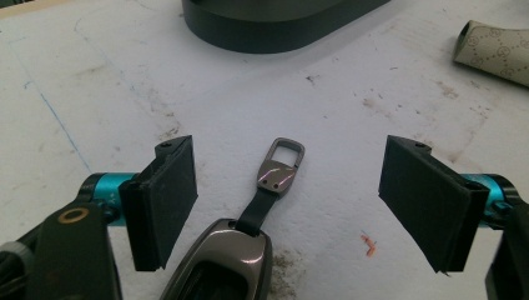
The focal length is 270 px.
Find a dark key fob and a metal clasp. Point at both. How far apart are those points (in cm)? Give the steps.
Dark key fob: pixel (222, 271), depth ≈ 12.5 cm
Metal clasp: pixel (276, 174), depth ≈ 16.1 cm
Offset across the image ≈ 4.9 cm
Depth offset = 16.1 - 12.5 = 3.6 cm
Total distance = √(offset across the image² + depth offset²) = √(4.9² + 3.6²) = 6.1 cm
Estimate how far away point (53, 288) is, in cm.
4.6
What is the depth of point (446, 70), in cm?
24.8
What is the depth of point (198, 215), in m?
0.15
